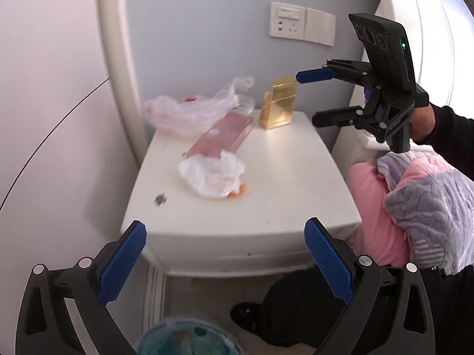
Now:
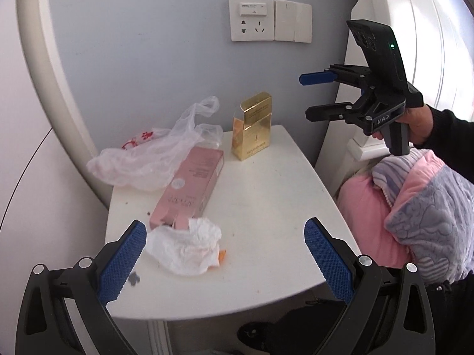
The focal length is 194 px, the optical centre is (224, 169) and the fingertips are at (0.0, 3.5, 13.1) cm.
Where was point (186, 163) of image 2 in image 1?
[222, 121]
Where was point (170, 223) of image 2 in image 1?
[204, 155]
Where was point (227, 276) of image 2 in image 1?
[244, 205]
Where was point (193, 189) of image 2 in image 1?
[225, 138]
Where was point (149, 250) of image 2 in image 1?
[183, 172]
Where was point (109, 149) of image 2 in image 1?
[163, 96]
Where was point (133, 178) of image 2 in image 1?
[179, 121]
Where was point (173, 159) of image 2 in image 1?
[213, 114]
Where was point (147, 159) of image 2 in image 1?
[193, 109]
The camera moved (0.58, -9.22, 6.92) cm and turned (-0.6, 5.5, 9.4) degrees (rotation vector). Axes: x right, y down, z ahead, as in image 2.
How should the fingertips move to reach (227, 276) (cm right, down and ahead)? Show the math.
Same point in image 1: (244, 205)
Lens distortion: too large to triangulate
Estimated depth: about 22.9 cm
Right of the camera: about 0.4 cm
Down from the camera: about 14.3 cm
From the fingertips = (right, down, depth) - fingertips = (0.4, 14.3, 22.9) - (0.0, 3.5, 13.1) = (0.4, 10.8, 9.8) cm
Would the fingertips close on that exact spot? no
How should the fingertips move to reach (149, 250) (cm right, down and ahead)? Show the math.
Same point in image 1: (183, 172)
Lens distortion: too large to triangulate
Estimated depth: about 22.6 cm
Right of the camera: about -9.8 cm
Down from the camera: about 10.7 cm
From the fingertips = (right, down, depth) - fingertips = (-9.8, 10.7, 22.6) - (0.0, 3.5, 13.1) = (-9.8, 7.2, 9.5) cm
Would the fingertips close on that exact spot? no
